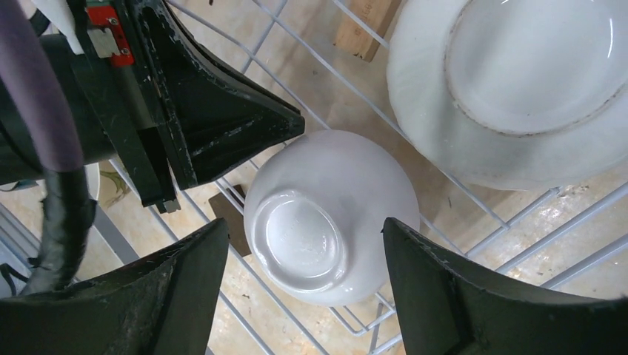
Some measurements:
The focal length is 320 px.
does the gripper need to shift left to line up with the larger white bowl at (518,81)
nope
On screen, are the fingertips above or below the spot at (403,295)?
above
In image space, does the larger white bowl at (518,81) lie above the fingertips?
yep
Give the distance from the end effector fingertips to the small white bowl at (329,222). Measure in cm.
1.9
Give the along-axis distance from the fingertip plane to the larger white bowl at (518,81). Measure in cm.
1.1
